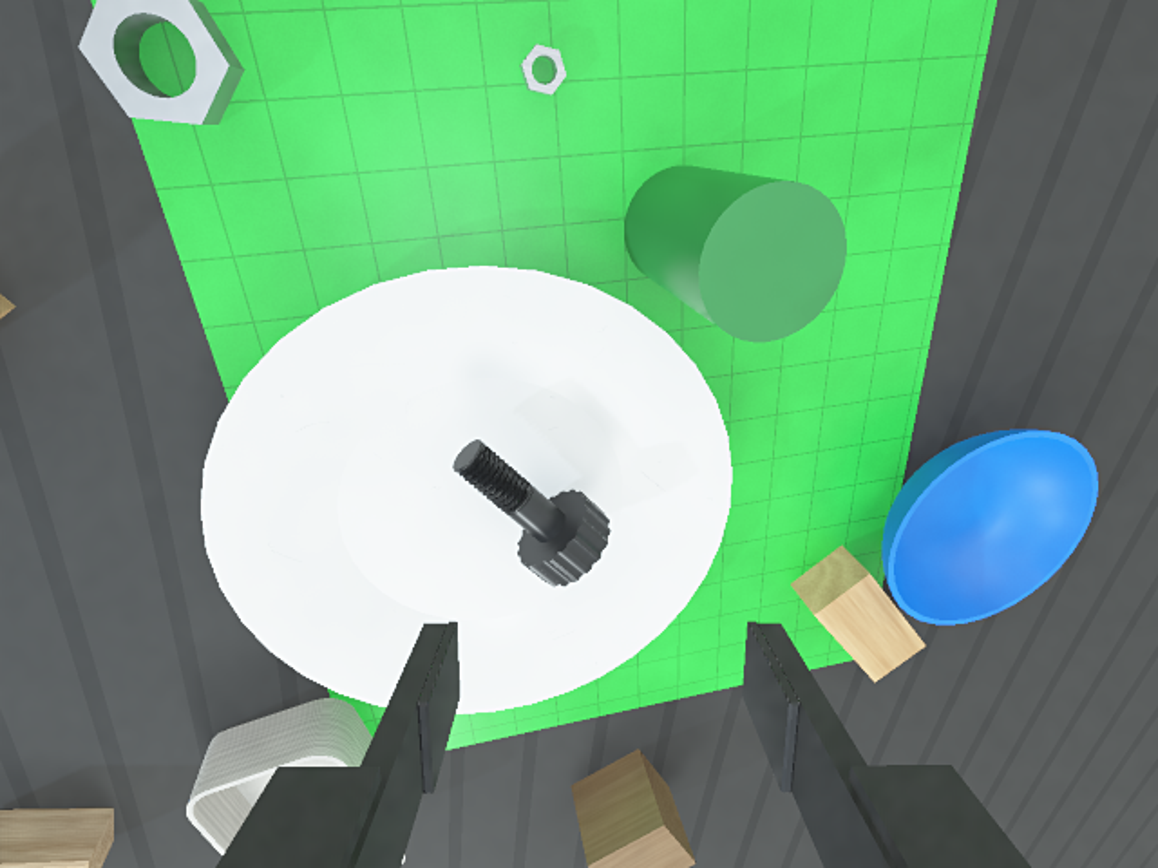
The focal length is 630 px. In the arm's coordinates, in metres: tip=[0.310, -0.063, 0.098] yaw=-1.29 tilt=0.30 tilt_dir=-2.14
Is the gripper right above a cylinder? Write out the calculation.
Cylinder: pixel (739, 248)
Where the gripper would land: (526, 417)
Offset right in the picture: about 0.051 m
Offset up in the picture: about 0.078 m
Picture right, in the arm's axes = (cos(yaw), sin(yaw)) = (cos(-1.29), sin(-1.29)) = (0.277, -0.961)
Picture up, in the arm's axes = (-sin(yaw), cos(yaw)) = (0.961, 0.277)
Move = offset right * picture right + offset up * picture up = 0.051 * (0.277, -0.961) + 0.078 * (0.961, 0.277) = (0.089, -0.027) m
New position = tip + move = (0.310, -0.063) + (0.089, -0.027) = (0.399, -0.090) m
Length of the move = sqrt(0.089^2 + (-0.027)^2) = 0.093 m
Lined up (within 0.02 m)? 0.093 >= 0.02, so no
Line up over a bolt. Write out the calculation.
Bolt: pixel (552, 528)
Where the gripper would land: (526, 417)
Offset right in the picture: about 0.006 m
Offset up in the picture: about -0.038 m
Picture right, in the arm's axes = (cos(yaw), sin(yaw)) = (cos(-1.29), sin(-1.29)) = (0.277, -0.961)
Picture up, in the arm's axes = (-sin(yaw), cos(yaw)) = (0.961, 0.277)
Move = offset right * picture right + offset up * picture up = 0.006 * (0.277, -0.961) + (-0.038) * (0.961, 0.277) = (-0.035, -0.016) m
New position = tip + move = (0.310, -0.063) + (-0.035, -0.016) = (0.275, -0.079) m
Length of the move = sqrt((-0.035)^2 + (-0.016)^2) = 0.038 m
Lined up already (within 0.02 m)? 0.038 >= 0.02, so no
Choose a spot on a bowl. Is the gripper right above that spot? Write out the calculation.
Bowl: pixel (987, 523)
Where the gripper would land: (526, 417)
Offset right in the picture: about 0.246 m
Offset up in the picture: about -0.084 m
Picture right, in the arm's axes = (cos(yaw), sin(yaw)) = (cos(-1.29), sin(-1.29)) = (0.277, -0.961)
Picture up, in the arm's axes = (-sin(yaw), cos(yaw)) = (0.961, 0.277)
Move = offset right * picture right + offset up * picture up = 0.246 * (0.277, -0.961) + (-0.084) * (0.961, 0.277) = (-0.013, -0.260) m
New position = tip + move = (0.310, -0.063) + (-0.013, -0.260) = (0.297, -0.323) m
Length of the move = sqrt((-0.013)^2 + (-0.260)^2) = 0.260 m
Lined up (within 0.02 m)? 0.260 >= 0.02, so no
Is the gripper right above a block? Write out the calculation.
Block: pixel (858, 613)
Where the gripper would land: (526, 417)
Offset right in the picture: about 0.164 m
Offset up in the picture: about -0.115 m
Picture right, in the arm's axes = (cos(yaw), sin(yaw)) = (cos(-1.29), sin(-1.29)) = (0.277, -0.961)
Picture up, in the arm's axes = (-sin(yaw), cos(yaw)) = (0.961, 0.277)
Move = offset right * picture right + offset up * picture up = 0.164 * (0.277, -0.961) + (-0.115) * (0.961, 0.277) = (-0.065, -0.189) m
New position = tip + move = (0.310, -0.063) + (-0.065, -0.189) = (0.245, -0.252) m
Length of the move = sqrt((-0.065)^2 + (-0.189)^2) = 0.200 m
Lined up (within 0.02 m)? 0.200 >= 0.02, so no
